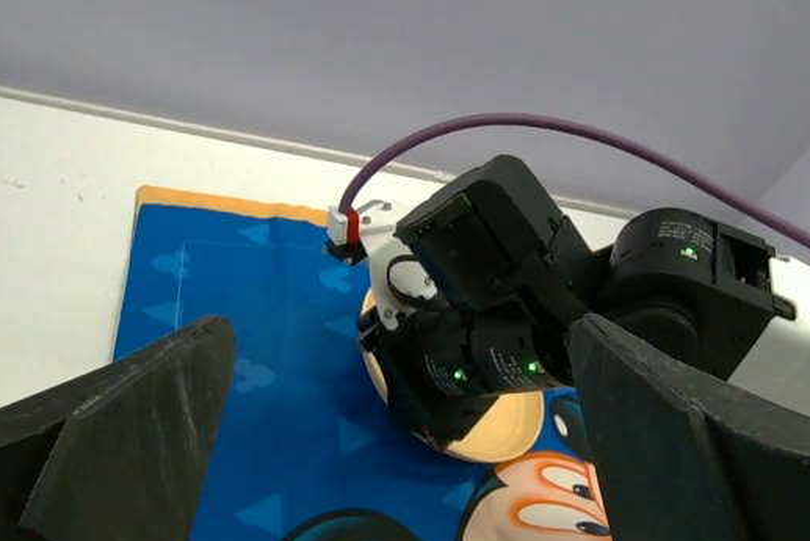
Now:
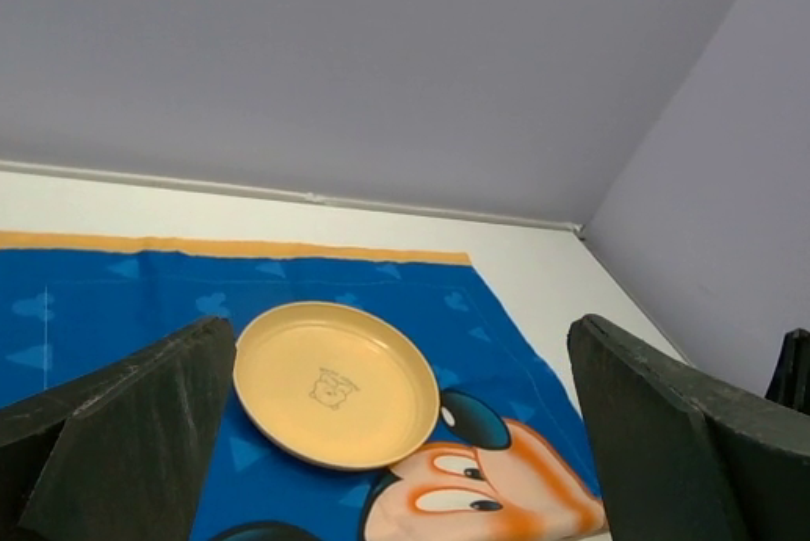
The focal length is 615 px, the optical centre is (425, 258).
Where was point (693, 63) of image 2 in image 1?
out of view
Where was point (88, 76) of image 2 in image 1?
[239, 39]
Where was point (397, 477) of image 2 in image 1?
[502, 483]
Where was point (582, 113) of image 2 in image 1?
[746, 107]
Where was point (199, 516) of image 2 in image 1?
[302, 494]
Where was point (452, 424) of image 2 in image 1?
[564, 433]
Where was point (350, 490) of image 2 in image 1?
[453, 488]
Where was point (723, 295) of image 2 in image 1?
out of view
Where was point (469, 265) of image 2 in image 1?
hidden
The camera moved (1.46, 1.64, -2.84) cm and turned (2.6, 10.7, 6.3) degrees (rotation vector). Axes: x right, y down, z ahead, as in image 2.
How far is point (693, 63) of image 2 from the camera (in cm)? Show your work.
In image 1: out of view, so can't triangulate
Depth by eye ~ 99.3 cm
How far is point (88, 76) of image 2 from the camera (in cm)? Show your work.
In image 1: (239, 39)
Lens distortion: small
Corrected for the turn = (239, 39) rotated by (-2.6, -10.7, -6.3) degrees = (85, 83)
Parallax in y = 83 - 76 = 7 px, too small to triangulate
Depth by eye ~ 65.6 cm
